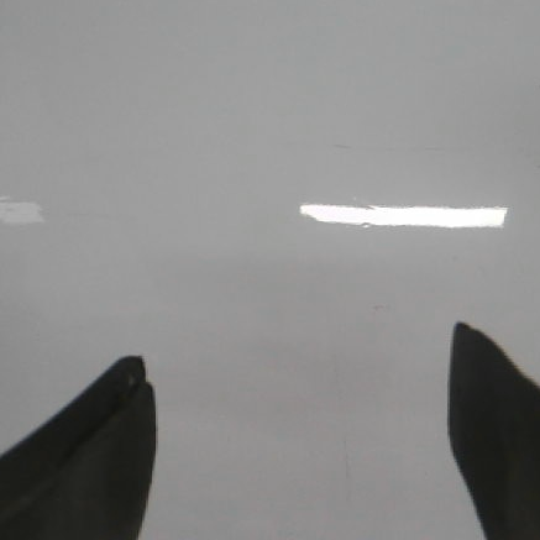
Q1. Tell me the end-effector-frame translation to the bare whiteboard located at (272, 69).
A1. Shift 18 millimetres left, 30 millimetres up and 297 millimetres forward.

